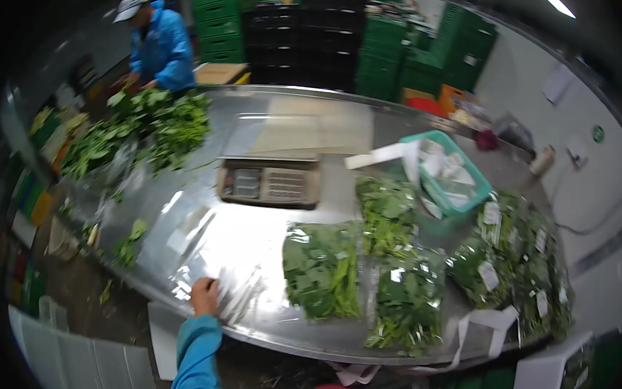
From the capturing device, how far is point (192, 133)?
0.852m

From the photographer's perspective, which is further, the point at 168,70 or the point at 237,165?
the point at 168,70

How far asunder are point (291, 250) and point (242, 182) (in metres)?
0.288

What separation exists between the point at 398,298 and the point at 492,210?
0.502 m

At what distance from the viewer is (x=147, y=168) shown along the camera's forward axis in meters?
0.804

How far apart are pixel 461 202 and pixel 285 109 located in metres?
0.740

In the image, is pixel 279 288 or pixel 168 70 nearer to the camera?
pixel 279 288

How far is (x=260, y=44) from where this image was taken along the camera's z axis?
1.810m

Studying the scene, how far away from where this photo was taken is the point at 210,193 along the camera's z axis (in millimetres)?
723

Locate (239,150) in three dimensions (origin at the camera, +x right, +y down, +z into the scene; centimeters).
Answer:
(-23.4, -14.3, 69.2)

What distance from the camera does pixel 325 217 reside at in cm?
68.4

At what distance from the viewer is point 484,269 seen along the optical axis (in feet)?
1.581

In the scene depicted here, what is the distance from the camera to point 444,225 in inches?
26.07

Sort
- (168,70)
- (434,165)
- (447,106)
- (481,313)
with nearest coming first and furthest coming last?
(481,313), (434,165), (168,70), (447,106)

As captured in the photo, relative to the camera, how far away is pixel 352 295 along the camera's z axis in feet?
1.681

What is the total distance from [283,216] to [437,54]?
223.1 centimetres

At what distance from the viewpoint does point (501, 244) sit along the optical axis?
529mm

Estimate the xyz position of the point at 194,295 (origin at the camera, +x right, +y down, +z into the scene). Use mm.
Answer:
(-283, 240, 442)

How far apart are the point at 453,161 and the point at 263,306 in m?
0.849

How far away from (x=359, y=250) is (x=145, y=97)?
122.5 cm

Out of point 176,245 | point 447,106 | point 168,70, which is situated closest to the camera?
point 176,245

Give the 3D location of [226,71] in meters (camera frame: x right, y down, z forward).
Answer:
(-0.703, -0.997, 1.522)

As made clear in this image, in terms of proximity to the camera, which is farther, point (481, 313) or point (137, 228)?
point (137, 228)
